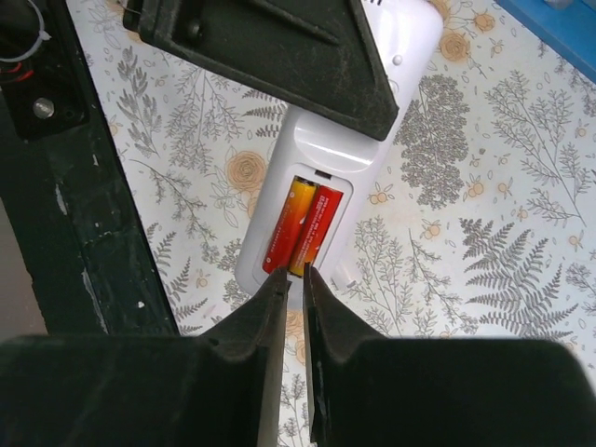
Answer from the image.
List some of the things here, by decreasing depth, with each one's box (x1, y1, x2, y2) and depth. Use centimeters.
blue plastic tray: [497, 0, 596, 83], 34.5 cm
red battery: [263, 177, 317, 274], 15.7 cm
red battery: [289, 186, 343, 277], 15.1 cm

